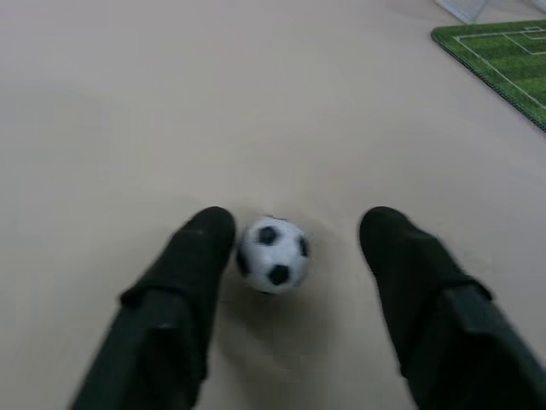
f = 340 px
Question: I'd like to know the width of the soccer ball at 273,254. (in m)
Answer: 0.023

